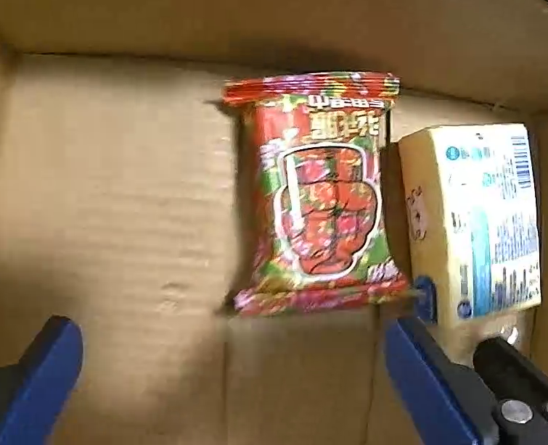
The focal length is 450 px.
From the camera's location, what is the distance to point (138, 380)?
0.23 meters

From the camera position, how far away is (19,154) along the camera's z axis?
21.3 centimetres

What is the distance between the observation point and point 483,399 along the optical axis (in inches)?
3.10

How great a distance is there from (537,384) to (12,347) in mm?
243

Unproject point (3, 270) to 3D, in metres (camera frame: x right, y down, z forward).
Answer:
(-0.145, 0.028, 0.209)

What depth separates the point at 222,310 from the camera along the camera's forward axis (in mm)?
241

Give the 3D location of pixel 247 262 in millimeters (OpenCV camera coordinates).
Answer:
(-15, 22, 244)

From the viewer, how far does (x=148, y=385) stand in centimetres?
23.1

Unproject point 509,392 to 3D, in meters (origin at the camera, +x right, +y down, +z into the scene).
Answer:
(0.072, 0.052, 0.115)

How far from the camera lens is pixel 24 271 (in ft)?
0.70

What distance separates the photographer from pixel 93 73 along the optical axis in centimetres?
22.4

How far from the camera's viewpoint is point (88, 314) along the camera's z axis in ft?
0.73

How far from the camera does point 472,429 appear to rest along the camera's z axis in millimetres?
70
